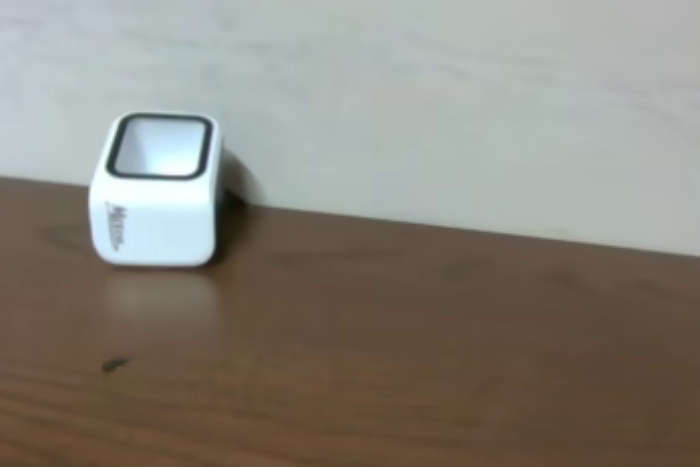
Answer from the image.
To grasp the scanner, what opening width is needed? 9.1 centimeters.
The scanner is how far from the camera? 46.8 centimeters.
